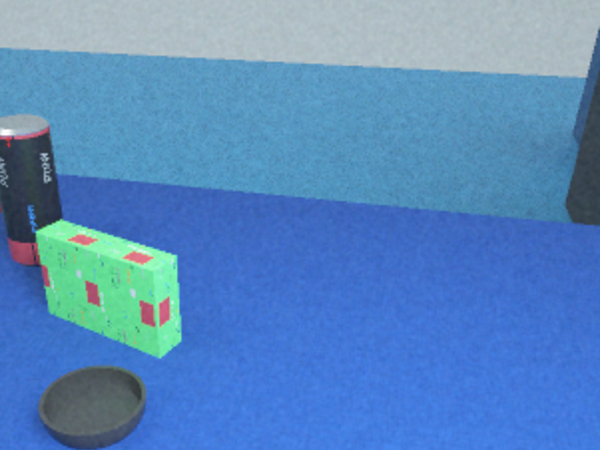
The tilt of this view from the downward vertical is 65°.
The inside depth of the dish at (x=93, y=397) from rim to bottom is 0.012 metres.
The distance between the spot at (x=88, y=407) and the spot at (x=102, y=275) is 0.100 metres.
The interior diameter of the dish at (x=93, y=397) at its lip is 0.063 metres.
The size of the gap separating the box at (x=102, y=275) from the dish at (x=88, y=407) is 0.038 metres.
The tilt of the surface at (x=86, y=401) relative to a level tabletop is 0°.
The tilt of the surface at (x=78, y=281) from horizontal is 90°.
